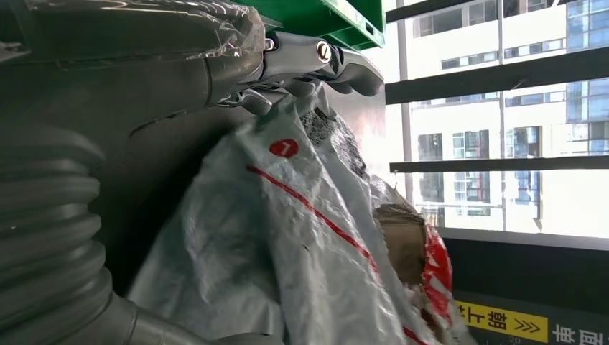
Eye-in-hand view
**Question:** What's the camera depth reading for the spot at (518,300)? (in cm)
**Answer:** 23.9

**Question:** What's the camera depth reading for the spot at (528,254)? (in cm)
**Answer:** 23.4

**Question:** What's the camera depth reading for the spot at (137,256)? (in cm)
**Answer:** 15.6

**Question:** What's the camera depth reading for the spot at (374,15)? (in cm)
**Answer:** 30.2

**Question:** What's the camera depth reading for the spot at (467,290)? (in cm)
**Answer:** 25.7

**Question:** What's the camera depth reading for the spot at (586,69)? (in cm)
**Answer:** 156.2

